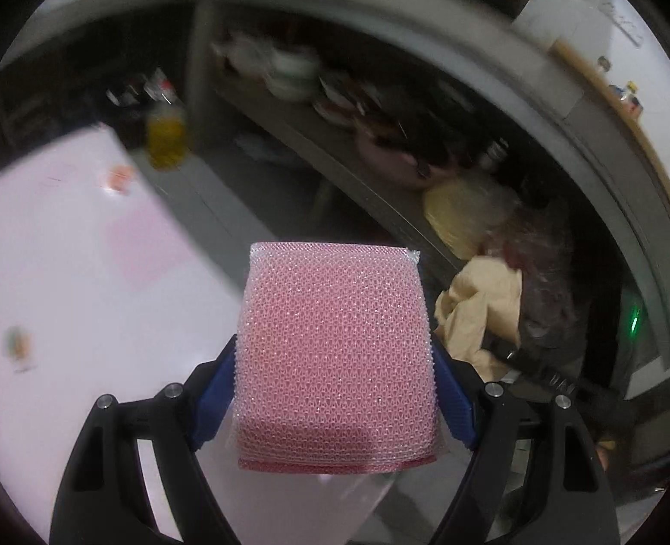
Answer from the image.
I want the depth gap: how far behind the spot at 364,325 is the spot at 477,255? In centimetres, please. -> 40.6 cm
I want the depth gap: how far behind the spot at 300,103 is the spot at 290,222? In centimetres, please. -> 22.9 cm
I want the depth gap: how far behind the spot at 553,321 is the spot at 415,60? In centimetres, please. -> 15.5 cm
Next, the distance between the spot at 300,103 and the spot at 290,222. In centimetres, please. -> 39.2 cm
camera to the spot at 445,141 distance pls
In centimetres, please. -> 62.9 cm
